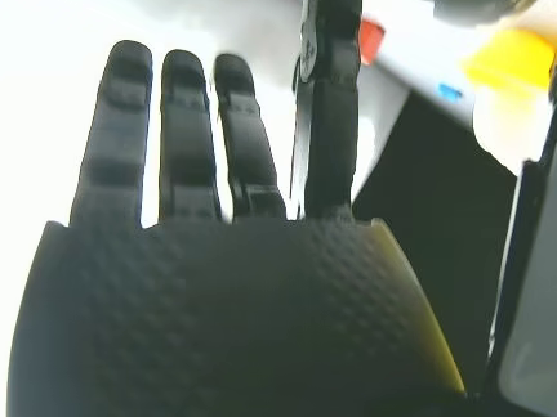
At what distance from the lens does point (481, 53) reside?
204mm

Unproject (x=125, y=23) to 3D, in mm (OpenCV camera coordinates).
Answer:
(-126, -153, 348)

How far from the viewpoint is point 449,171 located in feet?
2.662

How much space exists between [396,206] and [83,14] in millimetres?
652

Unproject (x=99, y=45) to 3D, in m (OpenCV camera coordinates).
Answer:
(-0.144, -0.132, 0.344)

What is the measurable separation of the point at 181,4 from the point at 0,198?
0.727ft

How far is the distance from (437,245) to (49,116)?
68.1 centimetres

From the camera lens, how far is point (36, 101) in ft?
1.099

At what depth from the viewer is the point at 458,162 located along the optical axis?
81.1cm

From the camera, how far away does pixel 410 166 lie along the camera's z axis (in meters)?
0.835

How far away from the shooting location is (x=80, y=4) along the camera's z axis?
0.321 m

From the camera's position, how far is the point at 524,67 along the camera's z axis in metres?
0.188

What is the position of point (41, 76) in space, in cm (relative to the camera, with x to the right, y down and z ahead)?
(-18.1, -10.1, 32.9)

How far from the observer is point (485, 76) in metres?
0.223

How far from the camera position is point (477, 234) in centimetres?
77.1

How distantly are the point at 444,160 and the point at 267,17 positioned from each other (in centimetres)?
53.4
